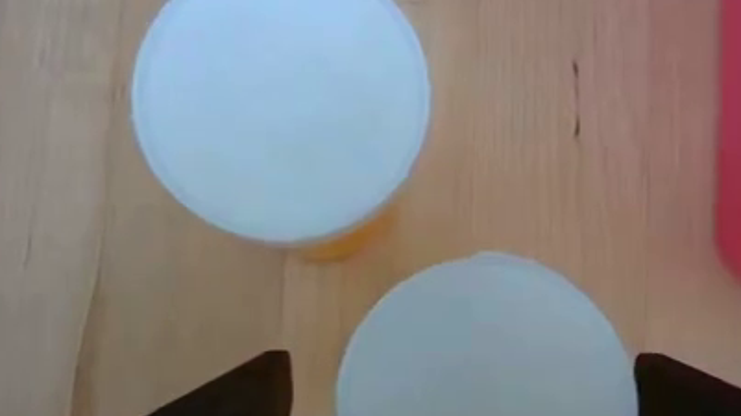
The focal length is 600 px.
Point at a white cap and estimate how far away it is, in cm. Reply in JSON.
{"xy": [281, 93], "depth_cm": 9.0}
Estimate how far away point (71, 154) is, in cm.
15.4
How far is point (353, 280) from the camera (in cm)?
15.4
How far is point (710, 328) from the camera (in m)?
0.156
